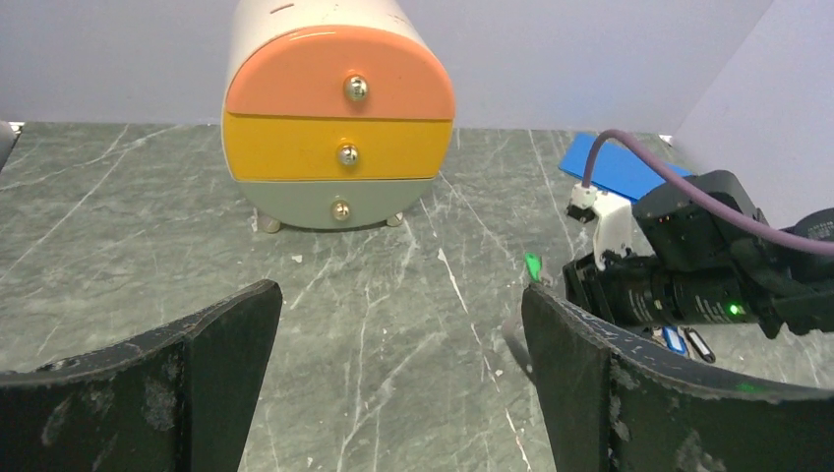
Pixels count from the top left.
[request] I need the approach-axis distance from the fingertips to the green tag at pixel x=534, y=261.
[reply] 0.256 meters
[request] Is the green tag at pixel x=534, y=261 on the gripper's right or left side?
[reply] right
